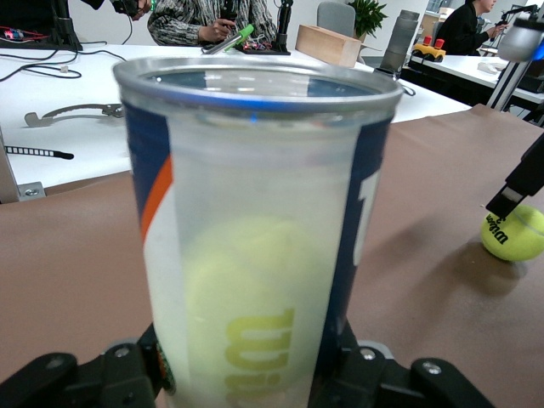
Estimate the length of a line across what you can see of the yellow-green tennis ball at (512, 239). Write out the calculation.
Actual size ≈ 5.5 cm
Edges: (512, 212), (512, 260)
Size in the image = 260 - 212 = 48 px
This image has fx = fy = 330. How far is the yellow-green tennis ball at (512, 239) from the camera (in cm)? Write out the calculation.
Distance = focal length × actual size / size in the image = 330 × 5.5 / 48 = 37.8 cm
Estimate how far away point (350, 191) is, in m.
0.083
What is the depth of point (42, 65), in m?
0.682
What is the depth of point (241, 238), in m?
0.080
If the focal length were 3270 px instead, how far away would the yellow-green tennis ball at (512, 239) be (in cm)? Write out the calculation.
Distance = focal length × actual size / size in the image = 3270 × 5.5 / 48 = 374.7 cm
